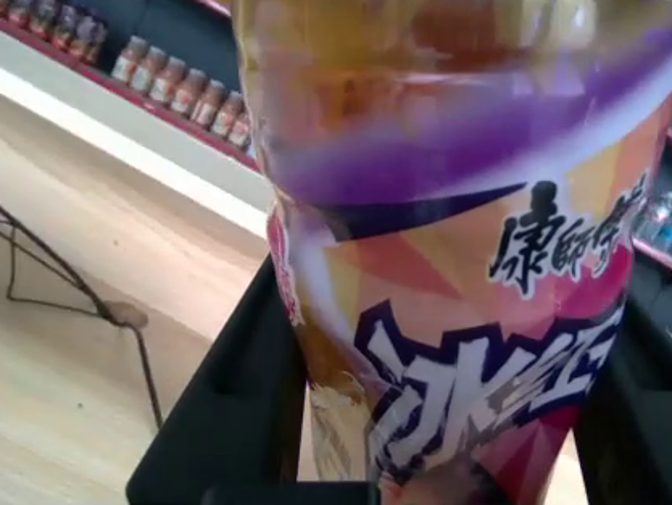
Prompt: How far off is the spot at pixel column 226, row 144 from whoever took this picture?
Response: 1771 mm

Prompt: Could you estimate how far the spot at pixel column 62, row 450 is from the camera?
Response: 362 mm

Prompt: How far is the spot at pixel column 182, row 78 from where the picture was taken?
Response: 1745 mm

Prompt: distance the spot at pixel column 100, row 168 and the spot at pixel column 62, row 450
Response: 290 mm

